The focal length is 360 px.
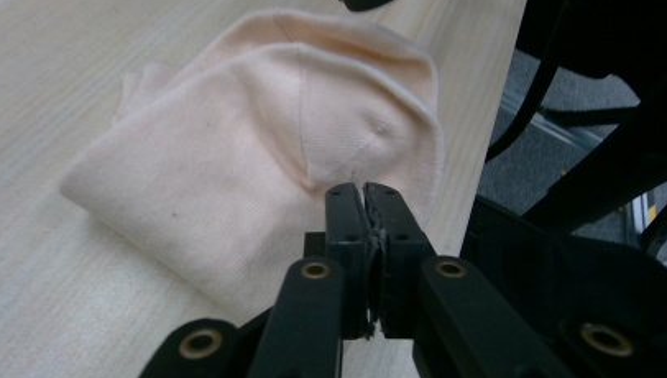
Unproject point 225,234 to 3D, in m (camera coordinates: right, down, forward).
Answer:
(-0.028, 0.012, 0.094)

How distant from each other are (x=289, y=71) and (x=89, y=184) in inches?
2.42

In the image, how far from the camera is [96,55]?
0.130m

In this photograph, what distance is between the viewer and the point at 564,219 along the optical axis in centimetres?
38.6

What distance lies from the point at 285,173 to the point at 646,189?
1.235 ft

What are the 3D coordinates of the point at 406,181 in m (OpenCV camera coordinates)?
(0.025, -0.002, 0.121)

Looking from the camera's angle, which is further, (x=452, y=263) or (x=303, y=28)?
(x=303, y=28)

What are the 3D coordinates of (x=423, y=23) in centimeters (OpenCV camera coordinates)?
(4.8, -8.9, 19.2)

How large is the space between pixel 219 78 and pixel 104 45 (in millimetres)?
65

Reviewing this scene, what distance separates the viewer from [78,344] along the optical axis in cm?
9.2

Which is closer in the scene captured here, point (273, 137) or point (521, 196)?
point (273, 137)

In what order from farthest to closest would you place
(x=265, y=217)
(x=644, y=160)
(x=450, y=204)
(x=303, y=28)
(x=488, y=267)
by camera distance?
1. (x=644, y=160)
2. (x=488, y=267)
3. (x=450, y=204)
4. (x=303, y=28)
5. (x=265, y=217)

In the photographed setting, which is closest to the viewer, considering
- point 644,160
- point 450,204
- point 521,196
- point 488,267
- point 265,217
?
point 265,217

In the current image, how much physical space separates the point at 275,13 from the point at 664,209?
4.081 feet

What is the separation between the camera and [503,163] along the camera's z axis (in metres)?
1.030

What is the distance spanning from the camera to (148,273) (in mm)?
104

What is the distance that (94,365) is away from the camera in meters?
0.091

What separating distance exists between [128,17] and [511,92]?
124.8cm

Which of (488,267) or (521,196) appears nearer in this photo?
(488,267)

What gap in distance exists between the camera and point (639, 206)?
41.25 inches

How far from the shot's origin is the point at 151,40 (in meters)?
0.139

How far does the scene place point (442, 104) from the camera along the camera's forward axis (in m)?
0.169

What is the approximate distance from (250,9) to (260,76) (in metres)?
0.076
